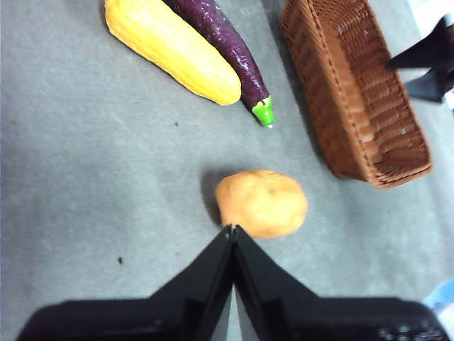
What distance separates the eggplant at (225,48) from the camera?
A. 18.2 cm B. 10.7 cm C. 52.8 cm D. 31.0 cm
D.
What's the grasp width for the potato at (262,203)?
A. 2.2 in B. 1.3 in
A.
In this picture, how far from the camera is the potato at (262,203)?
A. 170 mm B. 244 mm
B.
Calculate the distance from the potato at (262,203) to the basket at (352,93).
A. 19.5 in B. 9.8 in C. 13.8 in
C.
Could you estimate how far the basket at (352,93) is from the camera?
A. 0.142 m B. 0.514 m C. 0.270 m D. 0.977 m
B.
